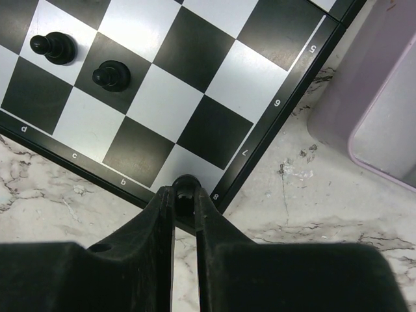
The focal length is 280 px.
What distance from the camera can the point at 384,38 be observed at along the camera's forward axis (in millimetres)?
136

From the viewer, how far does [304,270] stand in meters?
0.032

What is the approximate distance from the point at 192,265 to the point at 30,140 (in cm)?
13.4

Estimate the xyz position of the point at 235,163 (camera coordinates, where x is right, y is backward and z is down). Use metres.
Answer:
(0.016, -0.162, 0.004)

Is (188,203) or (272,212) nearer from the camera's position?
(188,203)

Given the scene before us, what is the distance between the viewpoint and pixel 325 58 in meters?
0.148

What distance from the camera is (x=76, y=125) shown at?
15.4cm

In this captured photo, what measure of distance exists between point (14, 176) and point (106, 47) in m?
0.110

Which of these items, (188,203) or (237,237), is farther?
(188,203)

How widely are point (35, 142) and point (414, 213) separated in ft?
0.798

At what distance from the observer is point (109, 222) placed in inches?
7.49

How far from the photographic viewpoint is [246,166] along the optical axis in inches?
6.42

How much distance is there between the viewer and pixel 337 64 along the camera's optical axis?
0.537ft

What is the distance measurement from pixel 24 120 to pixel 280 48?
0.474ft

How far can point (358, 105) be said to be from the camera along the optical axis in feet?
0.418

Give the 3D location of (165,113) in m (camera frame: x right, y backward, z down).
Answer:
(-0.023, -0.153, -0.023)

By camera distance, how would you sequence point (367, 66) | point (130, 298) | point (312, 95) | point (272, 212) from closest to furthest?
point (130, 298)
point (367, 66)
point (312, 95)
point (272, 212)
